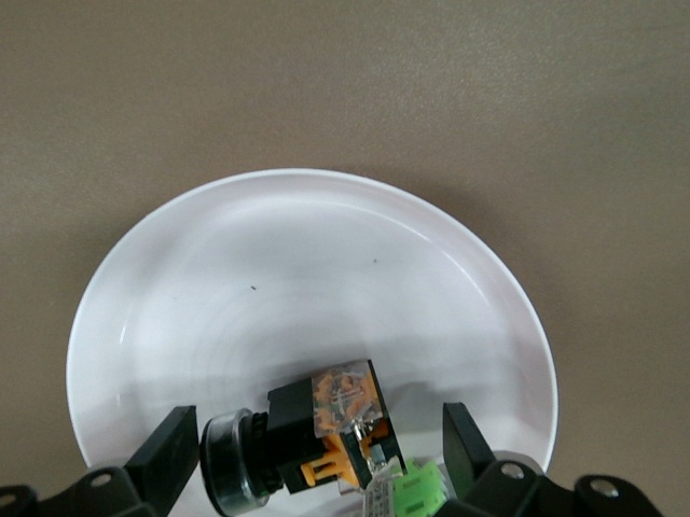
[request] Locate a white plate and estimate the distance from the camera (millimeters).
[reply] (x=323, y=269), 160 mm
[request] Where in the image can you see the orange switch?
[reply] (x=313, y=431)
[request] Not the pixel distance, the real one: how far is the point at (x=154, y=325) from the point at (x=401, y=23)?
[reply] 149 mm
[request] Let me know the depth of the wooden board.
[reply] not in frame
[request] What depth does the camera see the point at (x=339, y=260) at?
[reply] 159 mm
